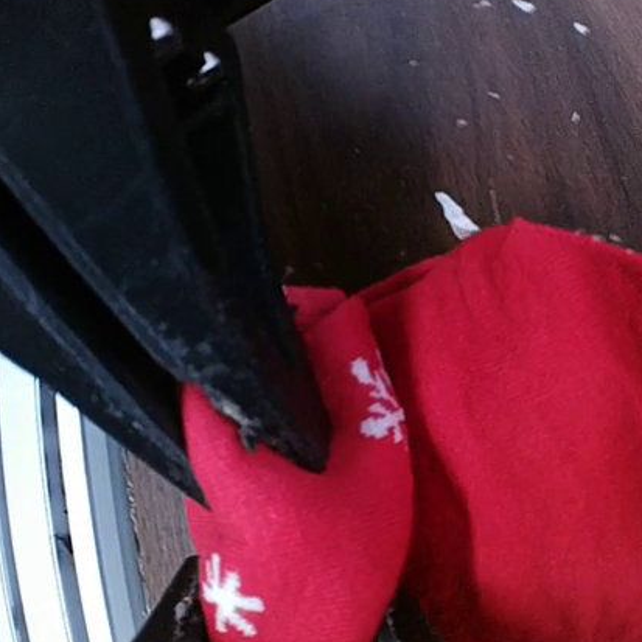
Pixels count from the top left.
As the frame is displayed, does the red fabric at (541, 353) sit down or up from the white strip at (103, 630)?
up
Does the red fabric at (541, 353) have to move farther from or closer to the camera to get to the white strip at (103, 630)?
farther
Relative to the gripper, is the white strip at (103, 630) on the right or the left in this photo?
left
Going by the photo, to move the red fabric at (541, 353) to where the white strip at (103, 630) is, would you go right or left?
left
